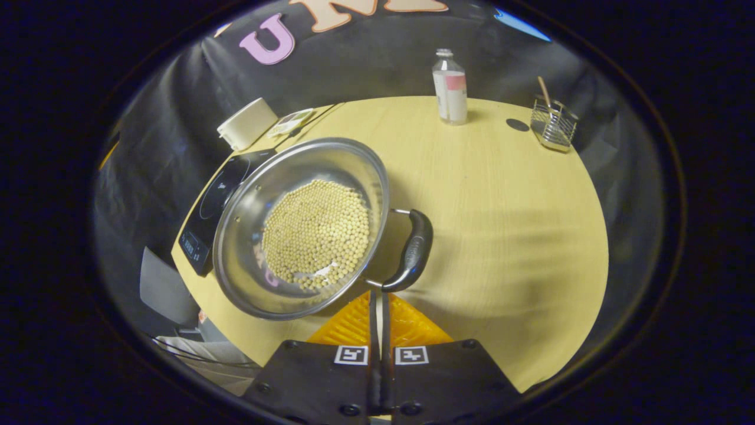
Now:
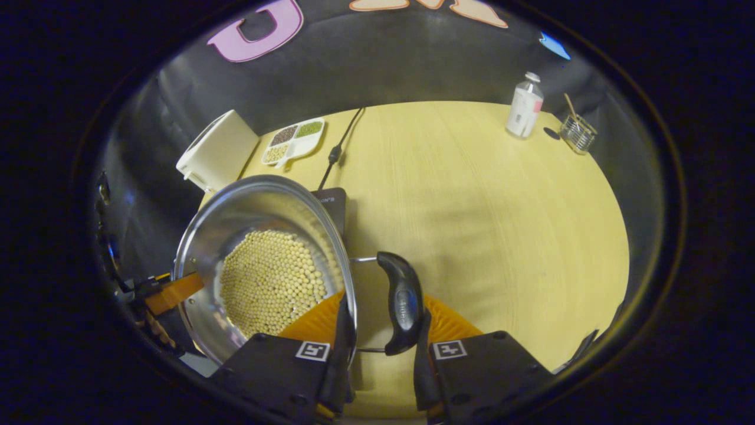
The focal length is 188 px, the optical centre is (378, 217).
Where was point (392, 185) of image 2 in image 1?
hidden
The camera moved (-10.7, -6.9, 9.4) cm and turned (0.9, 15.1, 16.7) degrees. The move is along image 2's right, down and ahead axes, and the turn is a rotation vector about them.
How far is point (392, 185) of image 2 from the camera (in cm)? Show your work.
Match in image 1: hidden, so can't triangulate
Estimated depth ~ 28.0 cm
